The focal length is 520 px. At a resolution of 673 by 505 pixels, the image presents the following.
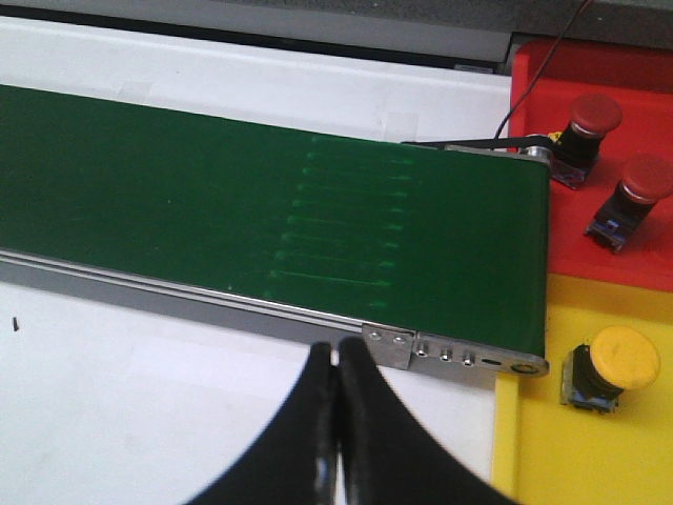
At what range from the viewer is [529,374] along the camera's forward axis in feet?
1.066

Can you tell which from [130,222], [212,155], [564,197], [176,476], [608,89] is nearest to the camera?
[176,476]

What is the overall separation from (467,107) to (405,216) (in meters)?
0.198

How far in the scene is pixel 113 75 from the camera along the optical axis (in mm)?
553

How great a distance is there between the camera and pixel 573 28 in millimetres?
462

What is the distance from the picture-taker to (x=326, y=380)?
0.304 feet

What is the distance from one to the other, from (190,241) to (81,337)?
12.8cm

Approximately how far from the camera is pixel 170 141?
16.09 inches

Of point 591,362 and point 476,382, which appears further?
point 476,382

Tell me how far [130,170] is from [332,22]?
0.261m

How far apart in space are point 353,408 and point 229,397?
31.3 cm

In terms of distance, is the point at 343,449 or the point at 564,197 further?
the point at 564,197

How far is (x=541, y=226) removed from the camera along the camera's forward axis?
357 millimetres

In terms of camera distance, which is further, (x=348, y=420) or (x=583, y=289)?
(x=583, y=289)

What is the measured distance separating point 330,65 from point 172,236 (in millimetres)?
279

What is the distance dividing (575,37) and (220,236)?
36.3cm

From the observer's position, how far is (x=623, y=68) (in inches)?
19.32

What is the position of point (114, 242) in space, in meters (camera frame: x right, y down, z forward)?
(-0.153, 0.002, 0.364)

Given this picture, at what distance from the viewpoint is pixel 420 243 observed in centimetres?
35.3

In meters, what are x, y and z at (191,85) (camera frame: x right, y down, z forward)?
(-0.146, -0.160, 0.539)

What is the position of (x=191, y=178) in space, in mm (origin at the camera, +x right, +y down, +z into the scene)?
(-106, -47, 390)

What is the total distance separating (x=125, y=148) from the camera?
0.408 meters

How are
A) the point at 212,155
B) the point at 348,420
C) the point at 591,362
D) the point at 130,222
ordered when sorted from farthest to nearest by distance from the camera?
the point at 212,155 > the point at 130,222 > the point at 591,362 > the point at 348,420
